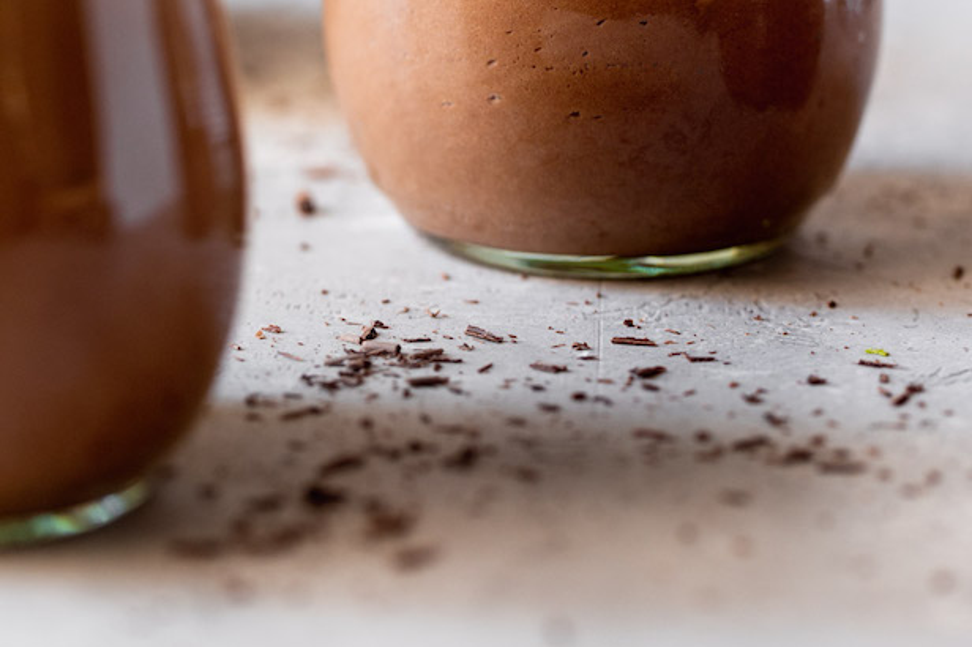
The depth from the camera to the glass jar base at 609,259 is 0.42 meters.
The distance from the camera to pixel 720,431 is 0.38 meters.
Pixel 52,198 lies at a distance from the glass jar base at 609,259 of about 0.10 meters.
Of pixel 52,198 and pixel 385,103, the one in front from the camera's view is pixel 52,198.
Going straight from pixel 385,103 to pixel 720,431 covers 0.07 meters.
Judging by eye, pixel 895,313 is 0.42 meters from the camera.
